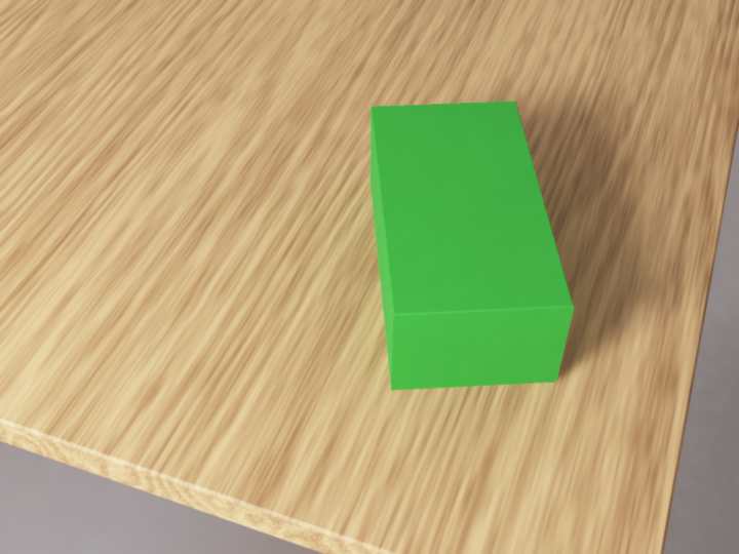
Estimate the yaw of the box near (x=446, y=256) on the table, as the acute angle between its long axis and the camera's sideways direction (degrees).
about 86 deg

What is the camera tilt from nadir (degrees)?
about 43 deg

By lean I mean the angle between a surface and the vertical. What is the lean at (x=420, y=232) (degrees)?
about 90 deg

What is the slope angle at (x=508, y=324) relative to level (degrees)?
about 90 deg

